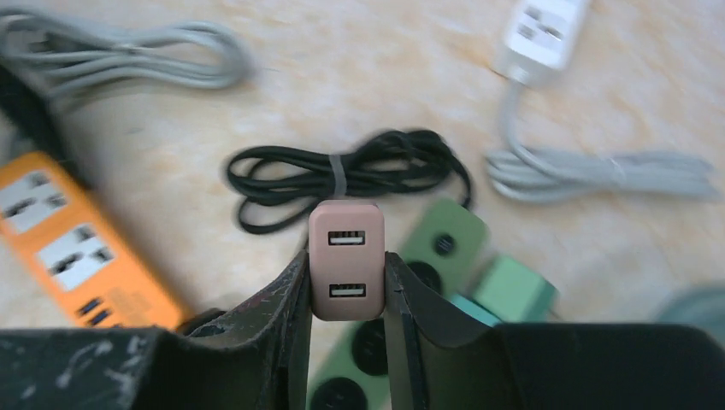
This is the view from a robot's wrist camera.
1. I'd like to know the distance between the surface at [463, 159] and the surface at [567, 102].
10.8 cm
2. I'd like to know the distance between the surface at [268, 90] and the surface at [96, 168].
14.6 cm
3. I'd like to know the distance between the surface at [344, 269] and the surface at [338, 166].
14.6 cm
